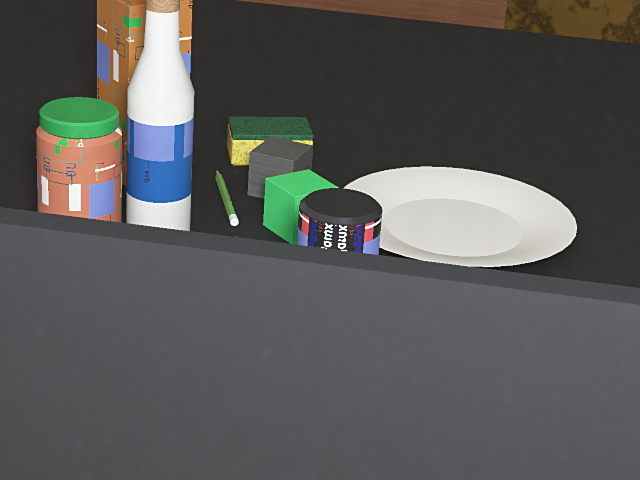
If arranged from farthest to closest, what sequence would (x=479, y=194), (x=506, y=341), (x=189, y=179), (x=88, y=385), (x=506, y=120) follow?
(x=506, y=120) > (x=479, y=194) > (x=189, y=179) > (x=88, y=385) > (x=506, y=341)

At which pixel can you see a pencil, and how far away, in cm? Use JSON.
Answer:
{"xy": [226, 199], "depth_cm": 142.0}

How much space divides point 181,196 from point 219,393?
539 millimetres

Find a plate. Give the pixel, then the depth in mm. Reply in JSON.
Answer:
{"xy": [466, 216], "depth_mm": 1430}

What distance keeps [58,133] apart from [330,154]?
0.41m

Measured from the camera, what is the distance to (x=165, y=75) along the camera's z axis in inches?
50.35

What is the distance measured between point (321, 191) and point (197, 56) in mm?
722

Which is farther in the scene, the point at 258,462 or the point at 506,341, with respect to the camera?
the point at 258,462

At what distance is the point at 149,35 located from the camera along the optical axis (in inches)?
50.15

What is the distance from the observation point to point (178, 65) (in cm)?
128.5

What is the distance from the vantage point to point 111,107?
1.27 meters

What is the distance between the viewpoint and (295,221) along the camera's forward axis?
1343mm

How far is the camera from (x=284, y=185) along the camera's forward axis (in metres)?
1.35

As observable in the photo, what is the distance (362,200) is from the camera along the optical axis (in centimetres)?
115.1

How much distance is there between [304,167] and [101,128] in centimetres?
27.2

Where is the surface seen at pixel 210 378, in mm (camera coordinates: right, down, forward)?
(-61, 77, 808)

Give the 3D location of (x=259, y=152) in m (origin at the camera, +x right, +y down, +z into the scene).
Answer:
(-0.060, -0.086, 1.430)

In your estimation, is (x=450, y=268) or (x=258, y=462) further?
(x=258, y=462)

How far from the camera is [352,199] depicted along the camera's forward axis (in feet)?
3.78
